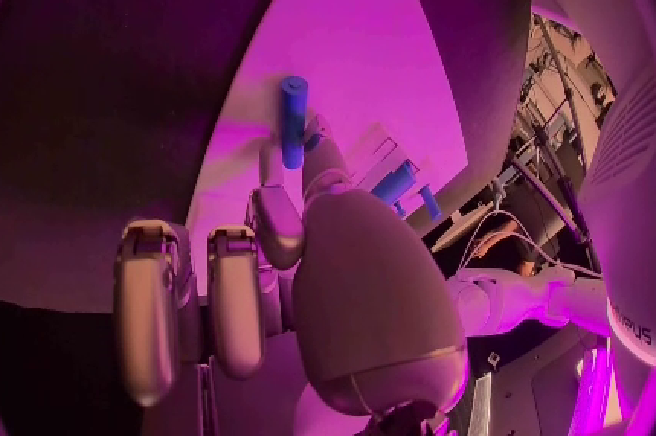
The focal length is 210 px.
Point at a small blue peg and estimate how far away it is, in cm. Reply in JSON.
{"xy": [293, 119], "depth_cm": 11.0}
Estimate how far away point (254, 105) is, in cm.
10.7
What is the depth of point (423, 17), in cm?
9.6
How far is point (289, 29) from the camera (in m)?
0.083
